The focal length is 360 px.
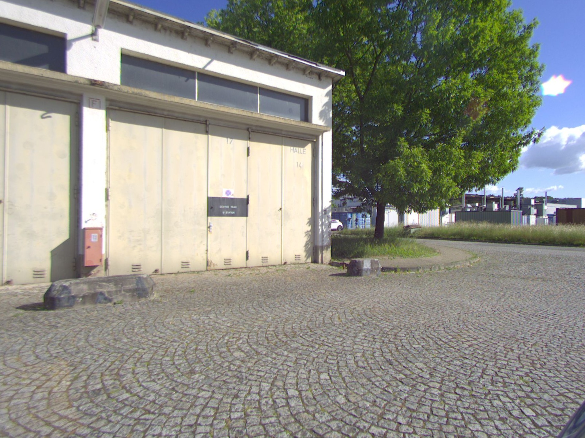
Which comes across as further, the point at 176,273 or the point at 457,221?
the point at 457,221

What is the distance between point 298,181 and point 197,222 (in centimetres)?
317

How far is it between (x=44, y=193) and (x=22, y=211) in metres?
0.47

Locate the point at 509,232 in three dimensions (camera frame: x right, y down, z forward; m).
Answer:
(16.84, 1.03, 27.33)

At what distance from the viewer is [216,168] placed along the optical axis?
9239 millimetres

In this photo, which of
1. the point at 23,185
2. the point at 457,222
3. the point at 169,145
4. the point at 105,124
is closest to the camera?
the point at 23,185

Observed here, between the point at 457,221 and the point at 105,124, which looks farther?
the point at 457,221

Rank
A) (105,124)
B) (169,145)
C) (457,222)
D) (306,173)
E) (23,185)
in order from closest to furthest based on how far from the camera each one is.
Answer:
(23,185) → (105,124) → (169,145) → (306,173) → (457,222)

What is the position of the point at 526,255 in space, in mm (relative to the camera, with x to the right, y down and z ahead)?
(9922, 1507, 14927)

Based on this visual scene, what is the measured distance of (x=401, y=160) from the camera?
37.9 feet

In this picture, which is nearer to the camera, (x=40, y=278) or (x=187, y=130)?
(x=40, y=278)

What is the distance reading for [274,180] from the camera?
399 inches

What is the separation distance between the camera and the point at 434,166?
1190cm

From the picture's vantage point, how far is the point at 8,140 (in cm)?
705

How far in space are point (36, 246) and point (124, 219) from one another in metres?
1.61

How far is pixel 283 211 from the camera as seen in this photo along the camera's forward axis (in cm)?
1031

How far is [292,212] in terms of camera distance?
1046 centimetres

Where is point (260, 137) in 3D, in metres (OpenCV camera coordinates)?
(-0.87, -2.13, 9.87)

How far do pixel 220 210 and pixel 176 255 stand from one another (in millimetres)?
1496

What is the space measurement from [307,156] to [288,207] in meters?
1.61

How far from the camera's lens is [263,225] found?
9.98 metres

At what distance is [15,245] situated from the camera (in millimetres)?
7142

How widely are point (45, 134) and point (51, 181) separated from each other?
0.88 meters
